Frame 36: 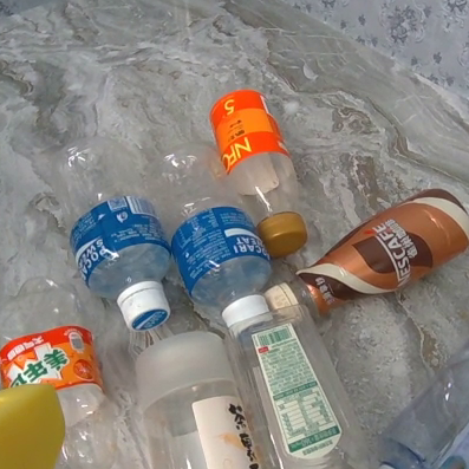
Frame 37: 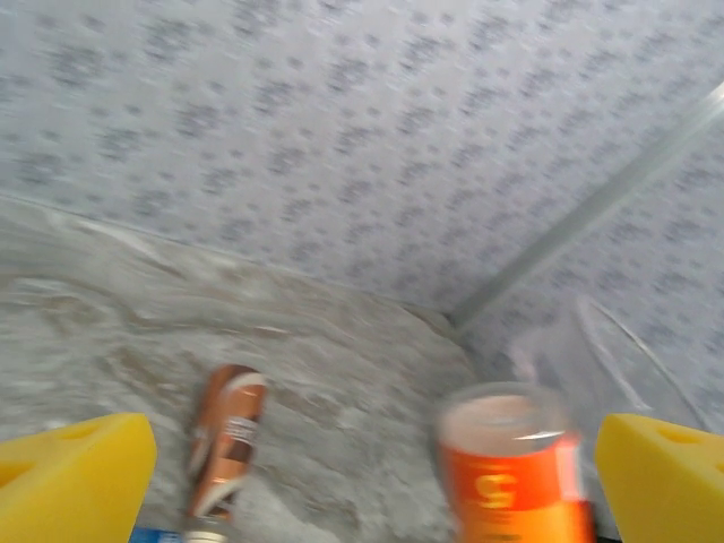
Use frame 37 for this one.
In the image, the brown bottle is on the left.
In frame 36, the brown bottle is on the right.
